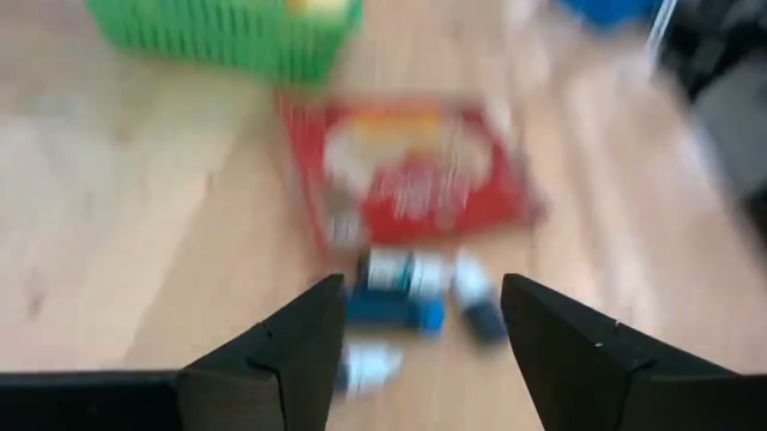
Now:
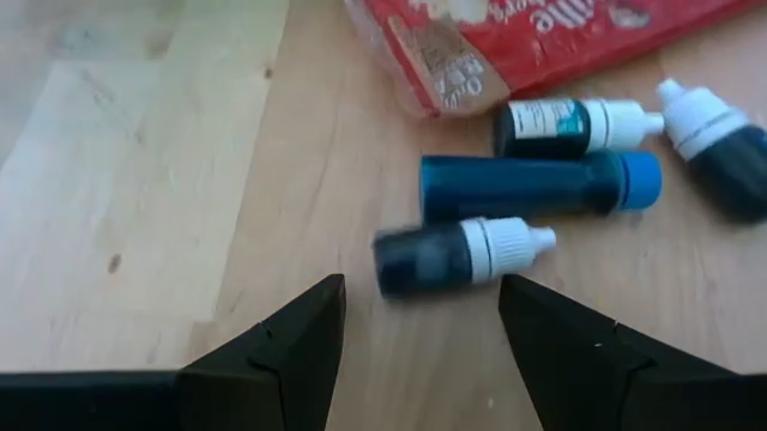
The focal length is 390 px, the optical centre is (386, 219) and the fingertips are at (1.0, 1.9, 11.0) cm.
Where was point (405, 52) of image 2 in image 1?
[314, 197]
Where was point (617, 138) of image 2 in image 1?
[426, 288]
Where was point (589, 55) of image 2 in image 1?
[420, 237]
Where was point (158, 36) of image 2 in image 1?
[125, 129]
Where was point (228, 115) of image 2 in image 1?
[169, 205]
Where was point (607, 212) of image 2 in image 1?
[416, 328]
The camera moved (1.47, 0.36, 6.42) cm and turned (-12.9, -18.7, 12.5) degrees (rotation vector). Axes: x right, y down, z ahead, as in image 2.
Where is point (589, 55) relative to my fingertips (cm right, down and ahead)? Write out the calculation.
In image 1: (420, 237)
Lens distortion: small
Corrected for the turn = (420, 237) rotated by (12.9, 18.7, -12.5) degrees = (552, 122)
Disparity in y = 122 − 55 = 67 px
Pixels from centre = 122 − 219 = -97 px
Depth = (focal length × move down − pixels from centre × move ahead) / disparity = (390 × 0.36 − (-97) × 6.42) / 67 = (140.4 − (-622.74)) / 67 = 763.14 / 67 = 11.4 cm
Right of the camera = (x − centre x) × depth / focal length = (589 − 386) × 11.4 / 390 = 5.9 cm
Down from the camera = (y − centre y) × depth / focal length = (55 − 219) × 11.4 / 390 = -4.8 cm
Offset = (right, down, depth) − fingertips = (5.9, -4.8, 11.4) − (1.0, 1.9, 11.0) = (4.9, -6.7, 0.4) cm
Would the fingertips close on that exact spot? no
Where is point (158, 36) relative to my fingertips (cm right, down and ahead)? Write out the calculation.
In image 1: (125, 129)
Lens distortion: small
Corrected for the turn = (125, 129) rotated by (12.9, 18.7, -12.5) degrees = (251, 94)
Disparity in x = 251 − 158 = 93 px
Pixels from centre = 251 − 386 = -135 px
Depth = (focal length × move right − pixels from centre × move ahead) / disparity = (390 × 1.47 − (-135) × 6.42) / 93 = (573.3 − (-866.7)) / 93 = 1440 / 93 = 15.5 cm
Right of the camera ≈ -9.2 cm
Down from the camera ≈ -7.4 cm
Offset = (right, down, depth) − fingertips = (-9.2, -7.4, 15.5) − (1.0, 1.9, 11.0) = (-10.2, -9.3, 4.5) cm
Would the fingertips close on that exact spot? no
